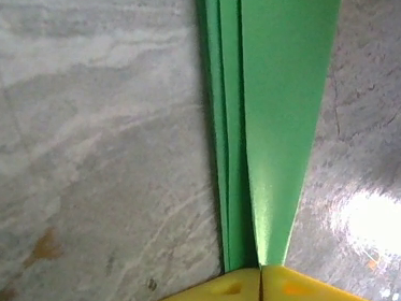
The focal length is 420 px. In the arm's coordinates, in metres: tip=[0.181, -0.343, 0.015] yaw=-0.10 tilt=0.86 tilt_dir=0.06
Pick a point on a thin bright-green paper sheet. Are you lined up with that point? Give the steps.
Thin bright-green paper sheet: at (275, 36)
Where the gripper would land if lowered vertically: (245, 283)
Error right in the image: about 0.006 m
Error up in the image: about 0.055 m
Image right, in the arm's axes = (cos(yaw), sin(yaw)) = (cos(-0.10), sin(-0.10)) = (0.995, -0.100)
Image up, in the arm's axes = (-sin(yaw), cos(yaw)) = (0.100, 0.995)
Move = error right * image right + error up * image up = 0.006 * (0.995, -0.100) + 0.055 * (0.100, 0.995) = (0.011, 0.054) m
Goal = tip + move = (0.181, -0.343) + (0.011, 0.054) = (0.192, -0.289) m
Length of the move = sqrt(0.011^2 + 0.054^2) = 0.055 m
Lined up (within 0.02 m)? 0.055 >= 0.02, so no
